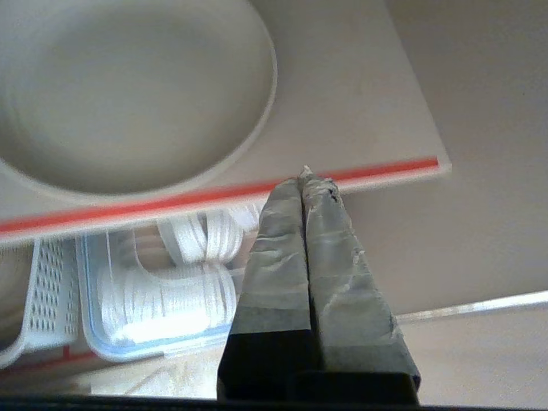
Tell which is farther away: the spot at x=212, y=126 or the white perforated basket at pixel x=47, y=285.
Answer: white perforated basket at pixel x=47, y=285
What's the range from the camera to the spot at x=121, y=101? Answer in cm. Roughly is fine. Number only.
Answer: 26
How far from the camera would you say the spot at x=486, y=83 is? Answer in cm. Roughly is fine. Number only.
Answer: 22
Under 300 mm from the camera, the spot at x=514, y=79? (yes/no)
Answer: Yes.
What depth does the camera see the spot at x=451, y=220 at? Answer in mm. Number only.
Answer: 276
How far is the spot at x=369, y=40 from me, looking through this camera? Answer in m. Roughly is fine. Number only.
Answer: 0.31
